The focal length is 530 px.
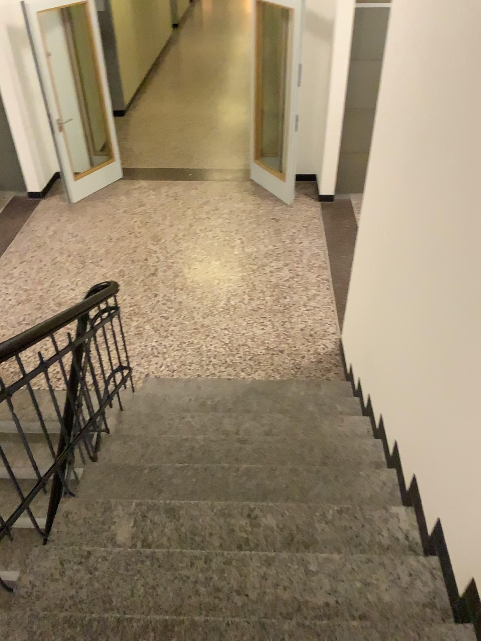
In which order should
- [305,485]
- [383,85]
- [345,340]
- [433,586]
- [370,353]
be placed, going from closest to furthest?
[433,586]
[305,485]
[383,85]
[370,353]
[345,340]

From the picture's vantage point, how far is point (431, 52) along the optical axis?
2164 millimetres

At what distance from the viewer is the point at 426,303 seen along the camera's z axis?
2244 millimetres

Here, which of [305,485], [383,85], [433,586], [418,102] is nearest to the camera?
[433,586]

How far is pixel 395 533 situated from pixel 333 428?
1103mm

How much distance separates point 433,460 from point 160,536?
1.12 meters

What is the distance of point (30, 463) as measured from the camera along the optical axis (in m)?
2.26

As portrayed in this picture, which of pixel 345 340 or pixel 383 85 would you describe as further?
pixel 345 340

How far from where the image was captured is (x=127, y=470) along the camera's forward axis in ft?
8.84

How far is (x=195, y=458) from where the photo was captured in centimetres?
286

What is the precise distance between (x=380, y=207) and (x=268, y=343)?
1840mm

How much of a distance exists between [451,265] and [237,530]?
1.35m

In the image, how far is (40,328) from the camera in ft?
7.19

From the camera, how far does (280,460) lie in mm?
2834

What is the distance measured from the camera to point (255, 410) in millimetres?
3523

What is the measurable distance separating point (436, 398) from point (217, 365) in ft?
8.13

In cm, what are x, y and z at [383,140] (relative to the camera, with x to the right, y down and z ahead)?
(81, -98, 302)

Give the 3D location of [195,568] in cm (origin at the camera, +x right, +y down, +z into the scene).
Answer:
(-16, 95, 199)

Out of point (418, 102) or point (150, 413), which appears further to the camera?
point (150, 413)

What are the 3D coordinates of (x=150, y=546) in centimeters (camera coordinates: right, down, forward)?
(-35, 91, 210)

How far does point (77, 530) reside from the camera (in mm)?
2223

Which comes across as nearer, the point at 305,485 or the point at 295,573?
the point at 295,573

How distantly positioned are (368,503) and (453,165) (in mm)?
1466
